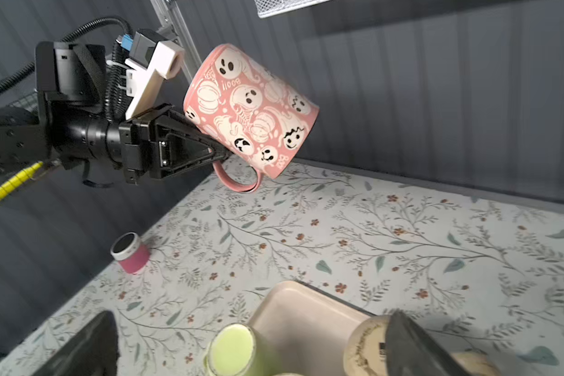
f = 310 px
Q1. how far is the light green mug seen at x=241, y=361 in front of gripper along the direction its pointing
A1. 13.2 cm.

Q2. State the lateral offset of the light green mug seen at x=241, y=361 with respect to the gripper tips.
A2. Left: 1.5 cm.

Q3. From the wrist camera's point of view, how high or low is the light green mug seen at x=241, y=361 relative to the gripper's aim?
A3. Down: 23.3 cm.

